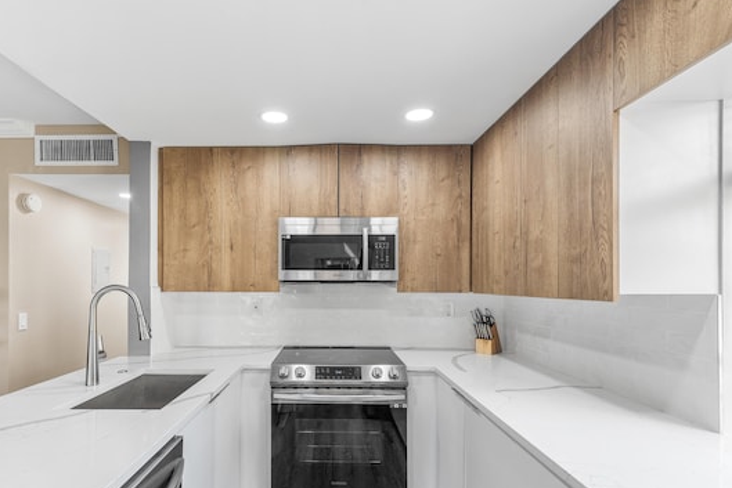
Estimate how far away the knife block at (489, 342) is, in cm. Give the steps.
Edge pixels: (491, 325), (491, 355)
Real size ~ 19.4 cm
Size in pixels = 355 - 325 = 30 px
Focal length ~ 440 px
Depth = focal length * real size / size in pixels = 440 * 19.4 / 30 = 284.5 cm
